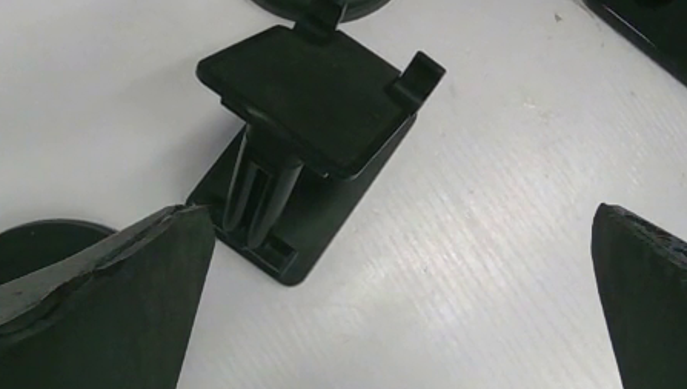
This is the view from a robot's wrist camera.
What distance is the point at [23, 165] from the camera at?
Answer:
0.344 meters.
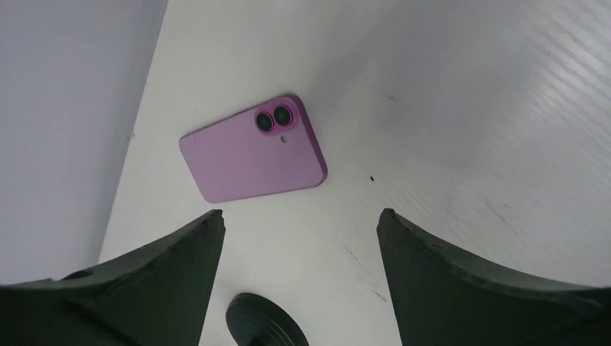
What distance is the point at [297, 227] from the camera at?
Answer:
0.269 meters.
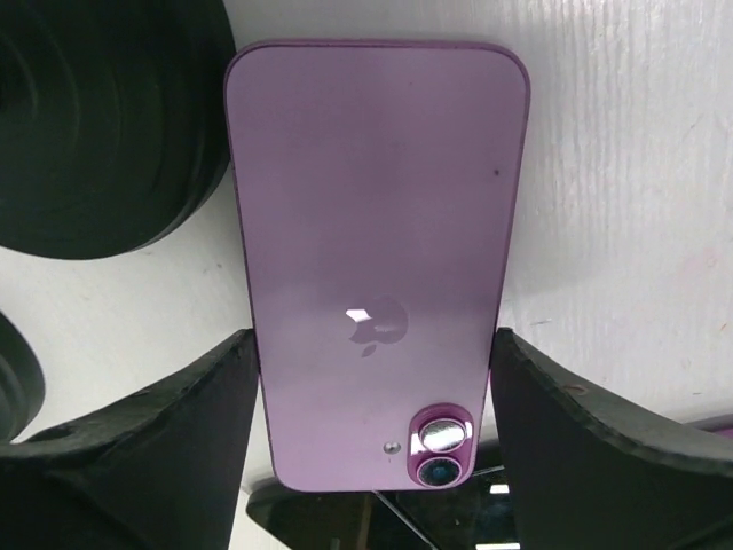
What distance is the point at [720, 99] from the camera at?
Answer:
0.116 meters.
